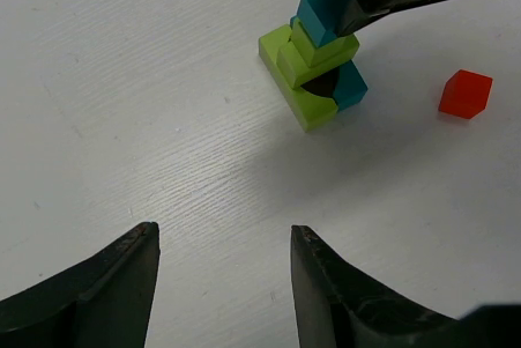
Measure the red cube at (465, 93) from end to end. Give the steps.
Actual size ≈ 3.2 cm
Endpoints: (459, 116), (472, 72)
Size in pixels = √((472 − 459)² + (116 − 72)²) = 46 px
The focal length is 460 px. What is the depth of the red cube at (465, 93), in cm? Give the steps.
Distance = focal length × actual size / size in pixels = 460 × 3.2 / 46 = 32.0 cm
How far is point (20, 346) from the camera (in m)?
0.060
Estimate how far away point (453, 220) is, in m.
0.330
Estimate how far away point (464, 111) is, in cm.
33.1
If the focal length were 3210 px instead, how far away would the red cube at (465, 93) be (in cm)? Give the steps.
Distance = focal length × actual size / size in pixels = 3210 × 3.2 / 46 = 223.3 cm
